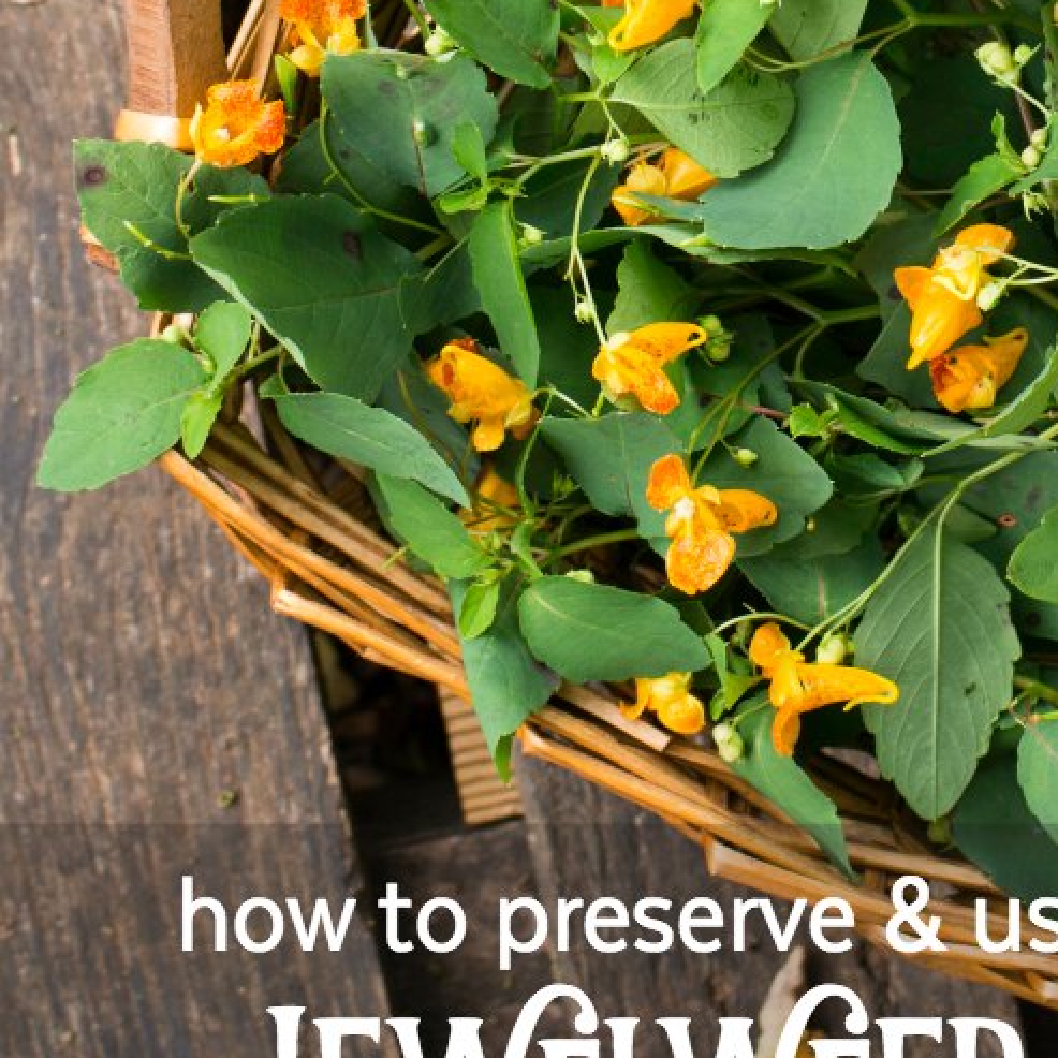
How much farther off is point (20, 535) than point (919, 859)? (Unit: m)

~0.094 metres

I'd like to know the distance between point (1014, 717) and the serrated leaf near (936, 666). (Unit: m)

~0.019 metres

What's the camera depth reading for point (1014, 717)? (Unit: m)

~0.520 metres

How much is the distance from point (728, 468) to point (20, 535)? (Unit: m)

~0.190 metres

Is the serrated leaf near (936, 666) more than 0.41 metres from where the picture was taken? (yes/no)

Yes

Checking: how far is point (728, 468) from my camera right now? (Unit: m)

~0.511 metres

